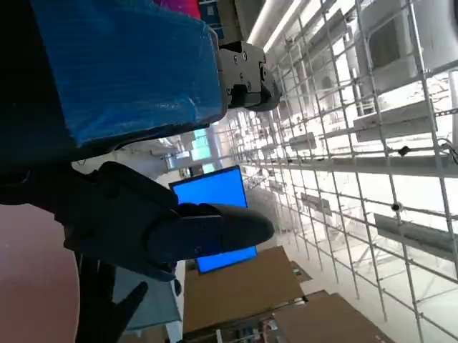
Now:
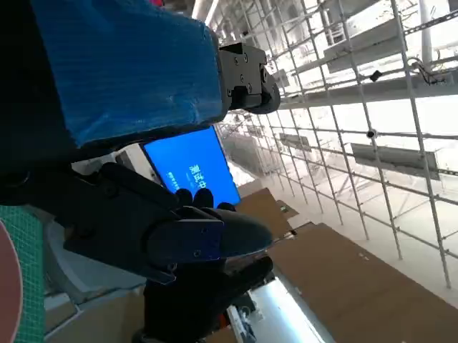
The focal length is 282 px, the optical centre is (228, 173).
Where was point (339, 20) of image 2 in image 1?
[371, 95]
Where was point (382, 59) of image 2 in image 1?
[411, 136]
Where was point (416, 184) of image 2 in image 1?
[443, 268]
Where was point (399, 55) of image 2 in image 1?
[429, 134]
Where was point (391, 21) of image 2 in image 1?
[422, 102]
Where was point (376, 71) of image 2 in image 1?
[405, 147]
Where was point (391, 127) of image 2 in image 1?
[418, 203]
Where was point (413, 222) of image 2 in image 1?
[440, 310]
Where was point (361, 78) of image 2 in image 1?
[389, 150]
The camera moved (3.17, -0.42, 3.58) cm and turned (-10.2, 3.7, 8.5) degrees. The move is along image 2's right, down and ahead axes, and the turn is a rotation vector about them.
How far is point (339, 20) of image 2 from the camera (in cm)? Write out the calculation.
Match in image 1: (371, 95)
Lens distortion: small
With the camera's turn undone = (371, 95) rotated by (10.2, -3.7, -8.5) degrees = (341, 20)
Disparity in x = 341 - 339 = 2 px, too small to triangulate
Estimated depth: about 298.6 cm
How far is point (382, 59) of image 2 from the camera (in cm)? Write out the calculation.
Match in image 1: (411, 136)
Lens distortion: small
With the camera's turn undone = (411, 136) rotated by (10.2, -3.7, -8.5) degrees = (383, 60)
Disparity in x = 383 - 382 = 1 px, too small to triangulate
Estimated depth: about 277.3 cm
